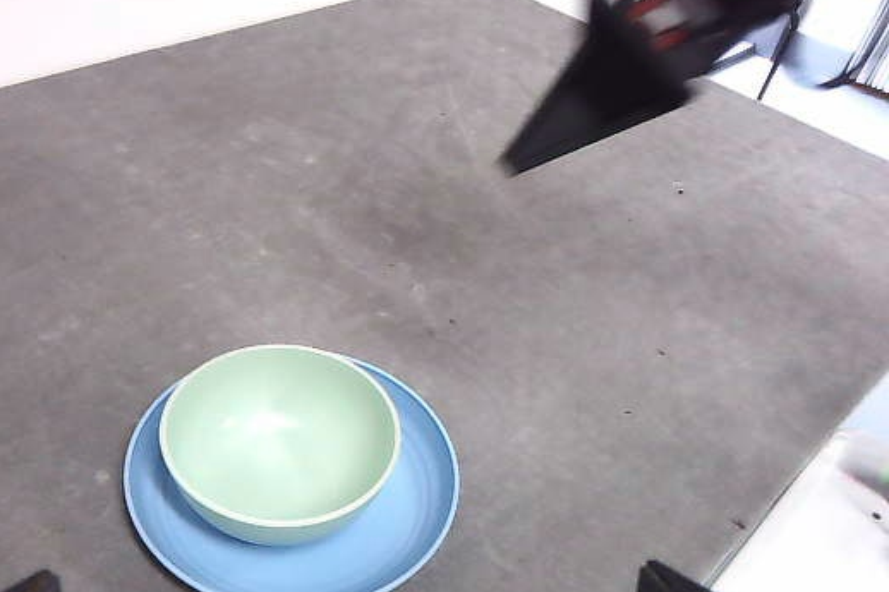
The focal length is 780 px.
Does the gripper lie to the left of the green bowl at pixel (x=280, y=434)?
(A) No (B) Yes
A
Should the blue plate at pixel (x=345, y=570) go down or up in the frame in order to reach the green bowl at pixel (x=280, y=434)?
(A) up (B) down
A
